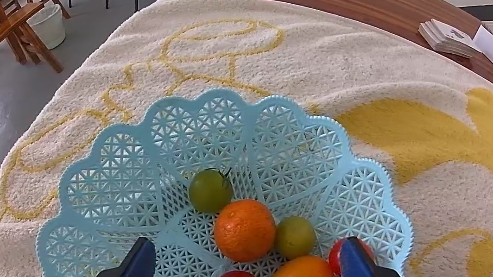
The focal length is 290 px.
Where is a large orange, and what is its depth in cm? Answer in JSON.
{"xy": [244, 232], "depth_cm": 15.9}
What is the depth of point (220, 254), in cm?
18.4
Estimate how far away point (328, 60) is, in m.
0.302
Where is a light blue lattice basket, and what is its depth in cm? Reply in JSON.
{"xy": [293, 161], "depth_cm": 20.0}
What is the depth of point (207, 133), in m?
0.203
